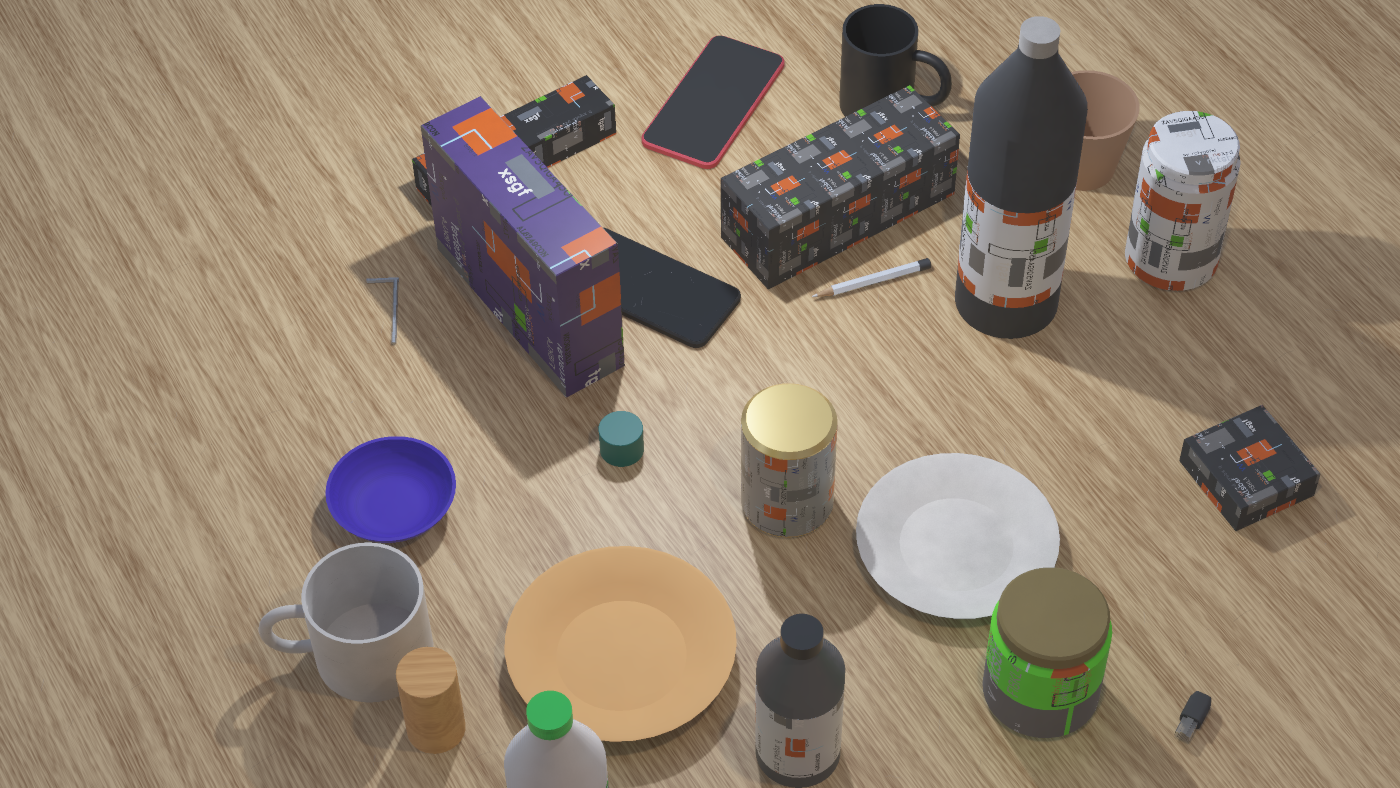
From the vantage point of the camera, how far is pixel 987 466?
201.2cm

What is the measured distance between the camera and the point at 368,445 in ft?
6.632

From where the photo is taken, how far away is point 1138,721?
1.881m

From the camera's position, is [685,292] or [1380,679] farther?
[685,292]

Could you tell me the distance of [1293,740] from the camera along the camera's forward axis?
73.60 inches

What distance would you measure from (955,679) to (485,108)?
1.999ft

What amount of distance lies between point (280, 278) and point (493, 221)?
0.245 m

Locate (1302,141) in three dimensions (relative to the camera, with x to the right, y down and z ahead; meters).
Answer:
(0.540, -0.226, 2.255)

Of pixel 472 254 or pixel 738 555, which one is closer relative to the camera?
pixel 738 555

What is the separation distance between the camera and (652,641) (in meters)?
1.927

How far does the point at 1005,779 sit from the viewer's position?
1.852 m

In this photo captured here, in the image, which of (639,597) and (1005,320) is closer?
(639,597)

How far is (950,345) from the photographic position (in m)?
2.112

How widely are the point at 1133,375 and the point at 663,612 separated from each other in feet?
1.489

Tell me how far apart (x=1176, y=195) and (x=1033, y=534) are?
310mm

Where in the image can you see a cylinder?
(431, 700)

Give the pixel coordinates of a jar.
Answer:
(1182, 200)

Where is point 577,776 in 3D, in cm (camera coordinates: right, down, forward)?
(-8.1, 25.3, 166.8)

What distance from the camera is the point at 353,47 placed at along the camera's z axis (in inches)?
92.38
